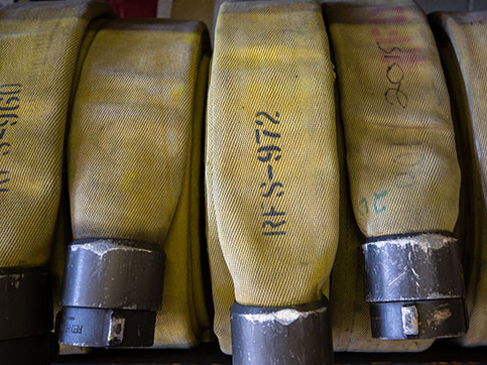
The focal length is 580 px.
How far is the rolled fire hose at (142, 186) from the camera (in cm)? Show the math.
Edges: (133, 21), (131, 347)
Real size ~ 39.3 cm
Size in pixels = sqrt((133 - 131)**2 + (347 - 21)**2) = 326 px
Depth = focal length * real size / size in pixels = 580 * 39.3 / 326 = 69.9 cm
